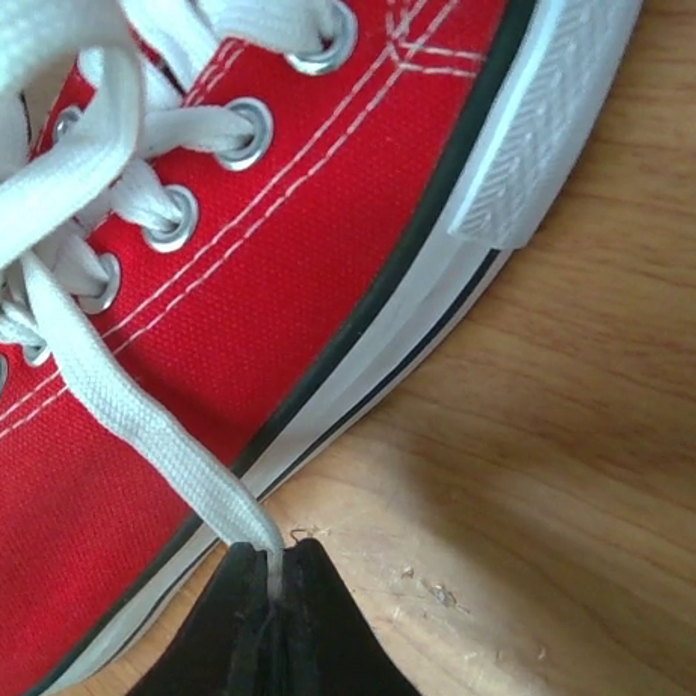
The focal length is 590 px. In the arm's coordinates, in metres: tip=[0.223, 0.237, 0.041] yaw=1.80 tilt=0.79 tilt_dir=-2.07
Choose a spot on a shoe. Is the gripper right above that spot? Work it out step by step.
Shoe: pixel (264, 197)
Going straight down, the gripper lands at: (369, 532)
Gap right in the image: about 0.009 m (as if seen from straight overhead; perspective puts the point's pixel left of the landing spot)
Gap up in the image: about 0.056 m
Image right, in the arm's axes = (cos(yaw), sin(yaw)) = (cos(1.80), sin(1.80)) = (-0.227, 0.974)
Image up, in the arm's axes = (-sin(yaw), cos(yaw)) = (-0.974, -0.227)
Move = gap right * image right + gap up * image up = 0.009 * (-0.227, 0.974) + 0.056 * (-0.974, -0.227) = (-0.057, -0.004) m
Target = tip + move = (0.223, 0.237) + (-0.057, -0.004) = (0.166, 0.233) m
Length of the move = sqrt((-0.057)^2 + (-0.004)^2) = 0.057 m
Lined up (within 0.02 m)? 0.057 >= 0.02, so no
